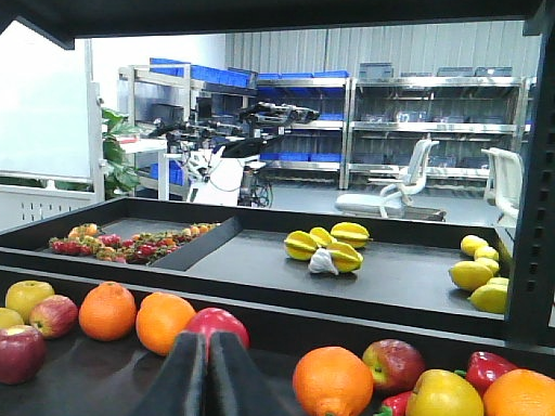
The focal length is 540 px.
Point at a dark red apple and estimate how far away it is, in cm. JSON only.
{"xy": [54, 314], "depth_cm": 86.7}
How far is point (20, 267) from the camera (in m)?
1.136
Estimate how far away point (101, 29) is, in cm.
135.2
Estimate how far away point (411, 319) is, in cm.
86.1
